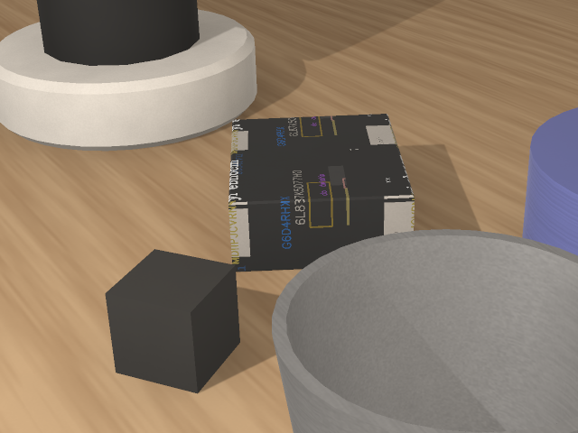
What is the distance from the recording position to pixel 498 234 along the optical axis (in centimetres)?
23.7

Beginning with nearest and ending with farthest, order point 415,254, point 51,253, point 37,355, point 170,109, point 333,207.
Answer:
1. point 415,254
2. point 37,355
3. point 333,207
4. point 51,253
5. point 170,109

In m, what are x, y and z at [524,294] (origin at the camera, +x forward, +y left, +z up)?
(0.235, -0.055, -0.018)

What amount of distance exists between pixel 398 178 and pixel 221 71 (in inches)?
5.81

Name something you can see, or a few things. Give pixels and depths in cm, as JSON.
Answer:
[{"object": "cube", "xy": [173, 319], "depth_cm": 31.0}]

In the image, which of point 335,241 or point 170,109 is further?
point 170,109

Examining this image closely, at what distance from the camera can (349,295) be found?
0.23m

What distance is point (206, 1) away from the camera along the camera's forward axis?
2.406 feet

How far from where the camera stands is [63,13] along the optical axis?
19.52 inches

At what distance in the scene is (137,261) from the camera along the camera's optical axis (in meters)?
0.40

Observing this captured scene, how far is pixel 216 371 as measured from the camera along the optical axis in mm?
330

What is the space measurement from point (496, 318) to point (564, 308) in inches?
0.72

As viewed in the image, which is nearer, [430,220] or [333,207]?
[333,207]

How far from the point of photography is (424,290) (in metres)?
0.24

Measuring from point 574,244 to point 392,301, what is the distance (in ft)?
0.39

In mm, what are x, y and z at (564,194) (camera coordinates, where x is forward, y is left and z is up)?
(336, -92, 7)

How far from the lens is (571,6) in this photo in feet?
2.27

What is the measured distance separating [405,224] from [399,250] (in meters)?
0.14
